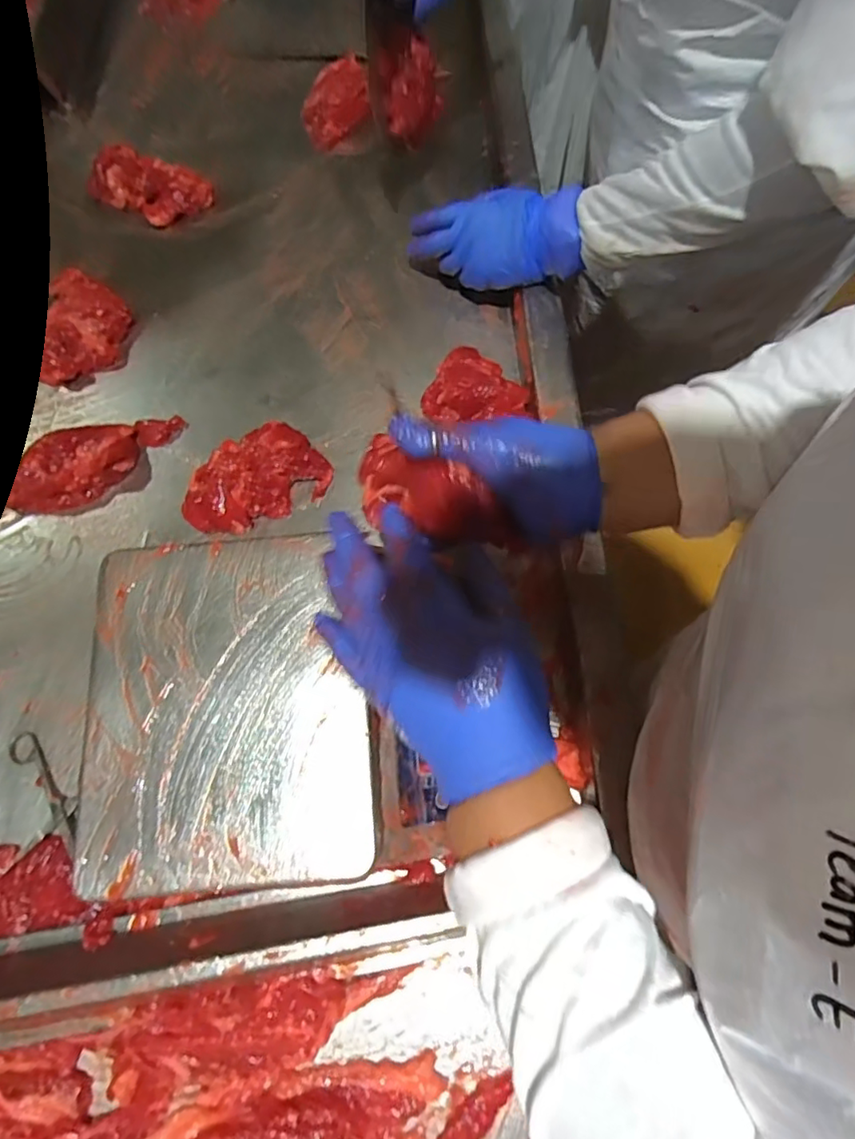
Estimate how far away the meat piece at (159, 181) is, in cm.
64.9
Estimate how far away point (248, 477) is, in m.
0.519
